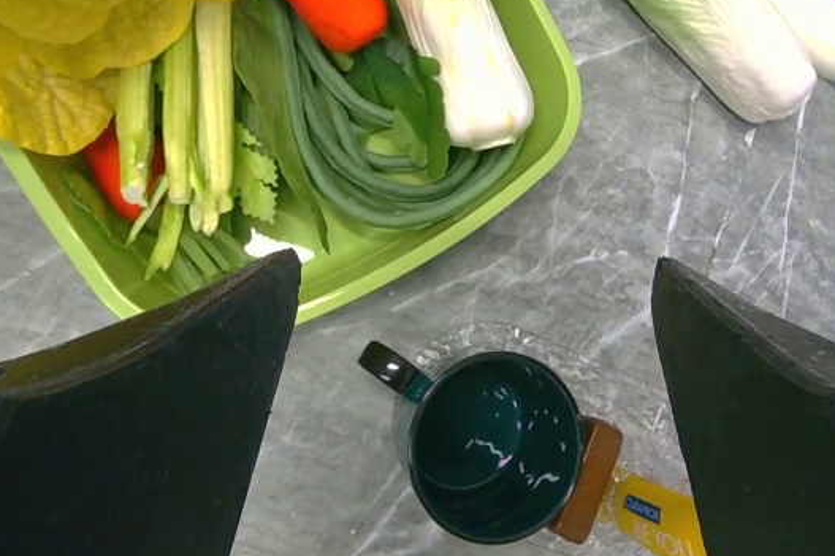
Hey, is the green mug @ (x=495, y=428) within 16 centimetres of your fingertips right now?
no
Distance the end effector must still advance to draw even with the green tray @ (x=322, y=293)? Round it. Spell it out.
seven centimetres
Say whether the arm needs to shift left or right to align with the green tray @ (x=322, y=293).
left
